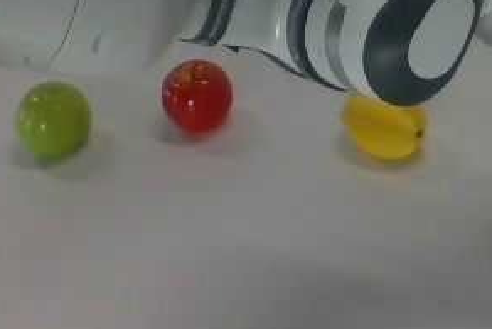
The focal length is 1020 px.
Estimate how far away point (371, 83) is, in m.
0.718
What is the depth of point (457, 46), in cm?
73.1
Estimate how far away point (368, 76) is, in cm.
71.5
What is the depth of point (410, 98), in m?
0.731
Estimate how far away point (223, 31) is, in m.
0.753
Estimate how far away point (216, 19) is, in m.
0.746
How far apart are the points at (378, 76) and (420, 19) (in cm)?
5.0
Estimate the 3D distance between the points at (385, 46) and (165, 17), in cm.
17.0
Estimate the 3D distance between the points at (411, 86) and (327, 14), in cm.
8.3
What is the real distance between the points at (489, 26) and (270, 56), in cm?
17.3
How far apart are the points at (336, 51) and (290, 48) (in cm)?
6.3
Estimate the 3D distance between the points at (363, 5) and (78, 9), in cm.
21.6
